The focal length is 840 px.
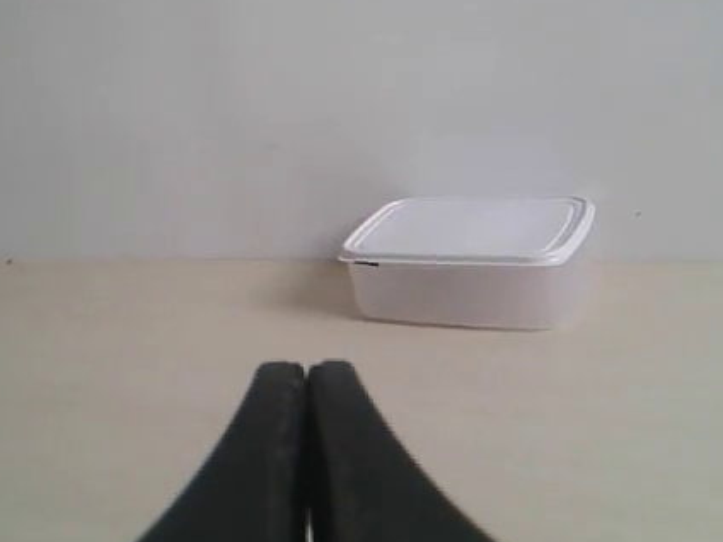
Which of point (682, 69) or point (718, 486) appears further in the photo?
point (682, 69)

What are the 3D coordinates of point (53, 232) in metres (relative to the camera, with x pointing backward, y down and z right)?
(-0.973, -0.044, -0.364)

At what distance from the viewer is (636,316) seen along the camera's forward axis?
0.641 metres

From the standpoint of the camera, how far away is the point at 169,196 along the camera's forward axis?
34.91 inches

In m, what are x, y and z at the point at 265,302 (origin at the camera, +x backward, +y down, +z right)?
(-0.771, 0.029, -0.088)

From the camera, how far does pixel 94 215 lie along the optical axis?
937mm

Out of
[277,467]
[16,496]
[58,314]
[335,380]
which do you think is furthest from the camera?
[58,314]

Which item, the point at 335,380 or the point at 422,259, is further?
the point at 422,259

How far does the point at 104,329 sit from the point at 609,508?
0.484 meters

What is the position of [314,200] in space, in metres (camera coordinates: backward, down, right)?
(-0.823, -0.069, -0.046)

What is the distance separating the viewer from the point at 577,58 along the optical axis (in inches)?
26.23

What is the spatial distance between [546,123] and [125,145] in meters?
0.441

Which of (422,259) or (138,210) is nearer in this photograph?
(422,259)

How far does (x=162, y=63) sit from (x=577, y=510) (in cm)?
56.7

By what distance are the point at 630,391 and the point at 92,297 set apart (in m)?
0.536

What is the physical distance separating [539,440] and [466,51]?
1.085 ft

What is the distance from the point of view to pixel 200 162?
851mm

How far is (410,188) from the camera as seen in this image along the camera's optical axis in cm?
77.7

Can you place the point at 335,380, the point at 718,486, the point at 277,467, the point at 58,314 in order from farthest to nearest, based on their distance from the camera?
1. the point at 58,314
2. the point at 718,486
3. the point at 335,380
4. the point at 277,467

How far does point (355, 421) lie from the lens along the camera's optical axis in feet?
0.326

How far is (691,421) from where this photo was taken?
0.518 metres

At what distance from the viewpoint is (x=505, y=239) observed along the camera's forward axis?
657 millimetres

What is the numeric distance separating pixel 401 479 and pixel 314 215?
749mm
